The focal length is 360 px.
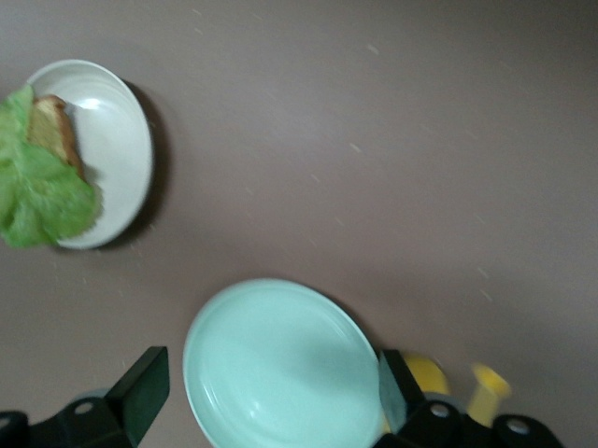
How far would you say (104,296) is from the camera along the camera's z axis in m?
0.421

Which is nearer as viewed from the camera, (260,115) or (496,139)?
(496,139)

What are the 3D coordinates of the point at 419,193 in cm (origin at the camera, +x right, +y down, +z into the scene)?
(10.4, -2.8, 31.9)

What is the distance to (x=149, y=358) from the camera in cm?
13.5

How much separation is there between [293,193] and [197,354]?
0.189m

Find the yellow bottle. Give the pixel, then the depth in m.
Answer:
(486, 388), 0.266 m

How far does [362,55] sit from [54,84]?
34.0 cm

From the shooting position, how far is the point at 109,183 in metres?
0.403

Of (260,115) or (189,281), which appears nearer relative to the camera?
(260,115)

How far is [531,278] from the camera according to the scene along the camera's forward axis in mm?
297

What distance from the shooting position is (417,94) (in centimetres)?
31.4

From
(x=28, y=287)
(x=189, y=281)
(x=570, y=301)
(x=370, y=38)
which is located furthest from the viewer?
(x=28, y=287)

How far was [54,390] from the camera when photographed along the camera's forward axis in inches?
17.69

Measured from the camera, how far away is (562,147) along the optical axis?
287mm

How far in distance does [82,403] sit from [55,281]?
1.339 ft

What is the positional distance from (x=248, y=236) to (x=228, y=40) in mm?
197

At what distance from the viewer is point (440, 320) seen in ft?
1.046

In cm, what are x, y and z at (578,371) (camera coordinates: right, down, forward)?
(22.4, 11.7, 28.9)
